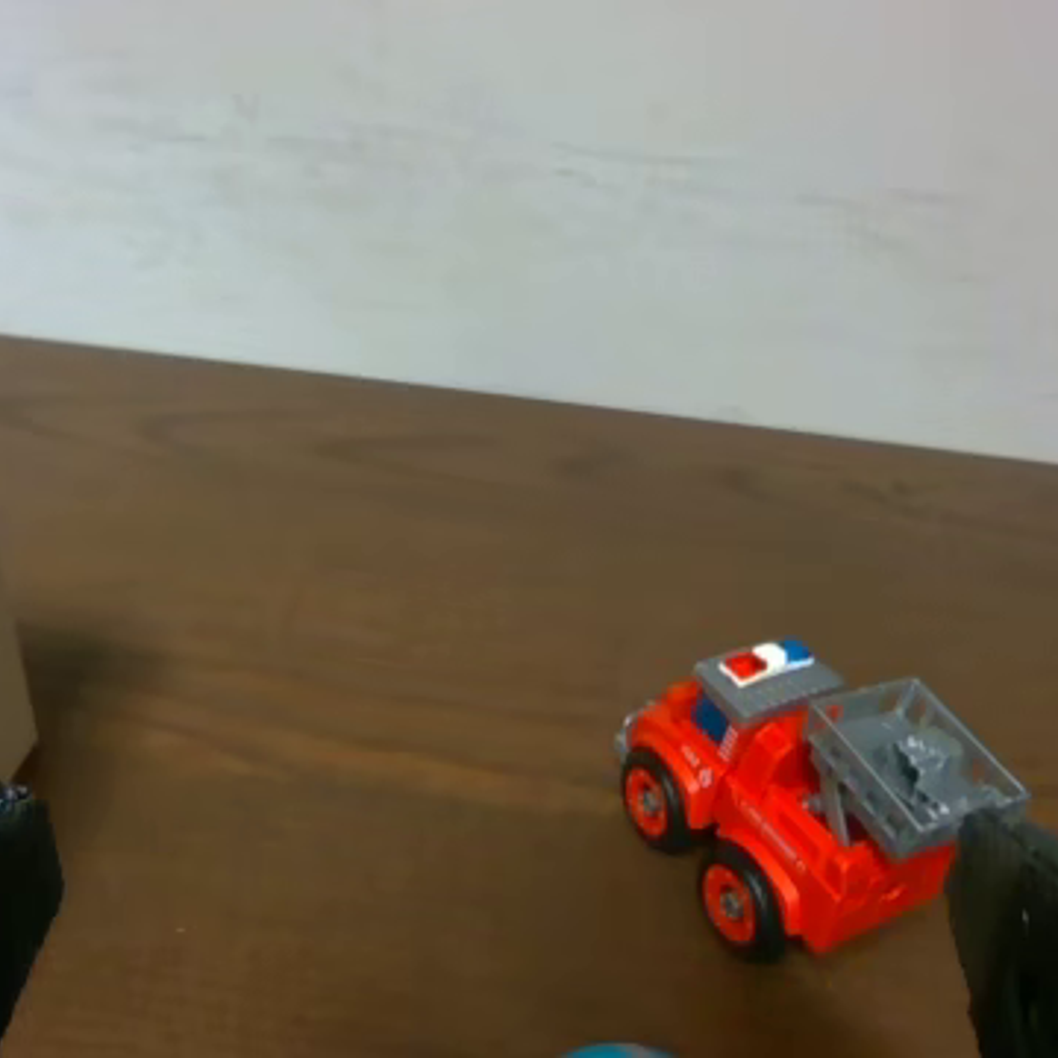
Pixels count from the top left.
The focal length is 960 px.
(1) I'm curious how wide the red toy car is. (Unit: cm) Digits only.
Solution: 8.5
